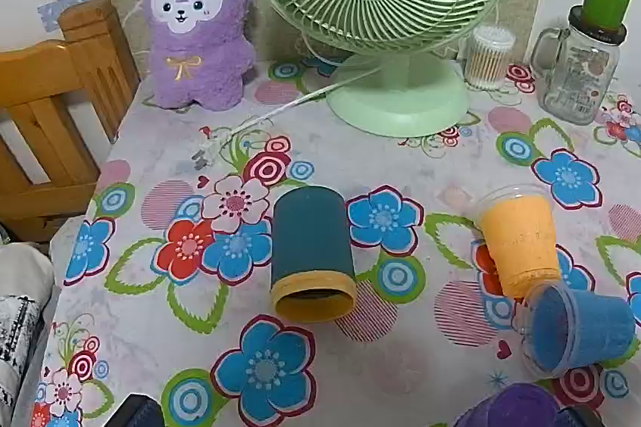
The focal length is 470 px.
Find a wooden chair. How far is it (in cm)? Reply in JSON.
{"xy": [1, 132], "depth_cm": 62.0}
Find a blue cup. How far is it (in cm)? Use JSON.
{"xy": [577, 328], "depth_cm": 30.6}
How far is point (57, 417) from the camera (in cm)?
33.3
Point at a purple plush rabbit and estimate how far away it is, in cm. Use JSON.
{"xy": [198, 23], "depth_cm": 45.4}
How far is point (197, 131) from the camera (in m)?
0.52
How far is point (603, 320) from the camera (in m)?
0.32
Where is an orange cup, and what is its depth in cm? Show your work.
Position in the image: (517, 239)
Opposite edges: (508, 197), (537, 286)
Size in the image = sqrt((537 - 508)^2 + (286 - 197)^2) = 94 px
True size ≈ 7.8 cm
Depth = focal length * true size / size in the image = 470 * 7.8 / 94 = 39.0 cm
